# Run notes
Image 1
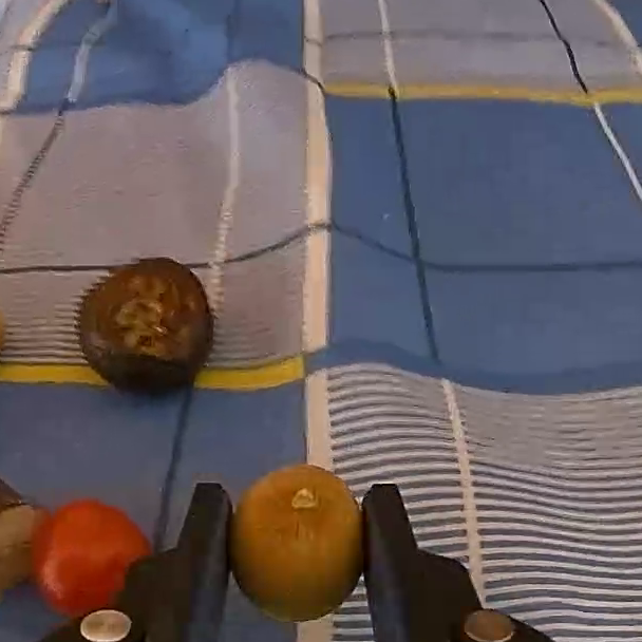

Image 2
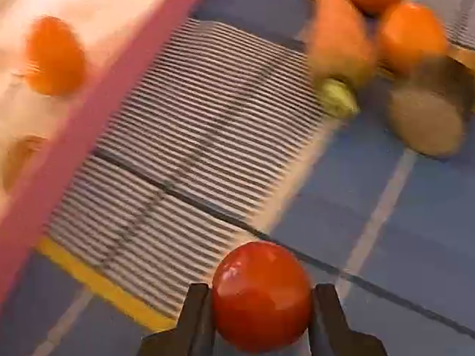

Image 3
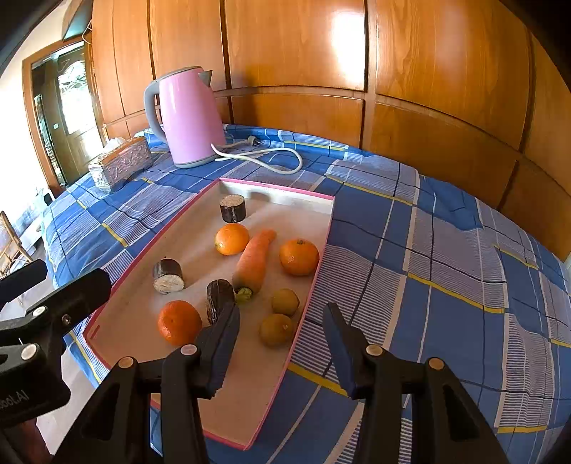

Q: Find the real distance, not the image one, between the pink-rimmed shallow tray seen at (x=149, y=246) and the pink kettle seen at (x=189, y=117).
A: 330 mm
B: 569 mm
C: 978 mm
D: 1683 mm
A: A: 330 mm
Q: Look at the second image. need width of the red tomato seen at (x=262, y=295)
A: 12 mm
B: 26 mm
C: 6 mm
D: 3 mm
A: B: 26 mm
